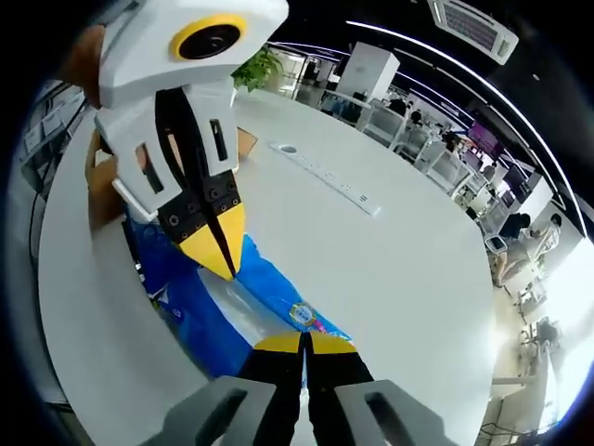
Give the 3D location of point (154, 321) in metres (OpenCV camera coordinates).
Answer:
(-0.149, 0.080, 0.138)

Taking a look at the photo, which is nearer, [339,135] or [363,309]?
[363,309]

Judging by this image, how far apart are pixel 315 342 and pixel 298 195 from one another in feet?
0.89

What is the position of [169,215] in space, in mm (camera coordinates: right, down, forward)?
(-69, -13, 81)

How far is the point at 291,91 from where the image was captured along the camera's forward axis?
4.21 meters

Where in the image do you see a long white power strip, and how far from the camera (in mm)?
[324,176], 400 mm

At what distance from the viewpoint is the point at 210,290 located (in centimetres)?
12.8

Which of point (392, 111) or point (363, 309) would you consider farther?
point (392, 111)

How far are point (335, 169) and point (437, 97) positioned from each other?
276.72 inches

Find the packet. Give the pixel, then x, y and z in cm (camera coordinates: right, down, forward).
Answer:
(218, 316), at (-6.0, 5.3, 11.9)

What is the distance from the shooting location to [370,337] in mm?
200

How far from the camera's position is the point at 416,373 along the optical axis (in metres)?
0.18

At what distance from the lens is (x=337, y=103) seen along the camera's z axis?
3.59 m

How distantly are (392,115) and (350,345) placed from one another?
2.40 meters

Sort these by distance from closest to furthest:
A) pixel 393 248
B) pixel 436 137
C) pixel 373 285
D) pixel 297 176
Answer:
pixel 373 285
pixel 393 248
pixel 297 176
pixel 436 137

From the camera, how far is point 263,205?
28.6cm

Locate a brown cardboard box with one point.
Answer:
[100, 186]

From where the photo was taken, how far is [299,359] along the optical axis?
7.4cm

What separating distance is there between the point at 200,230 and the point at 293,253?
158mm

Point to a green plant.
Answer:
[262,65]

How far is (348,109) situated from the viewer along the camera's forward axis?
11.781 feet
